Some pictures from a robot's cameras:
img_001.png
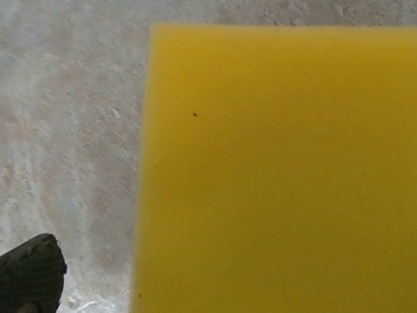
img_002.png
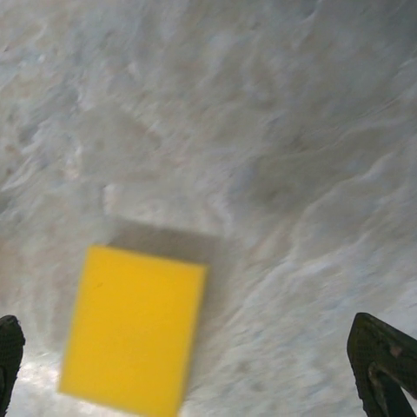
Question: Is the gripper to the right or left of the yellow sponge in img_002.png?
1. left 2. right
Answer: 2

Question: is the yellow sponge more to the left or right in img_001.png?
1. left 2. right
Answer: 2

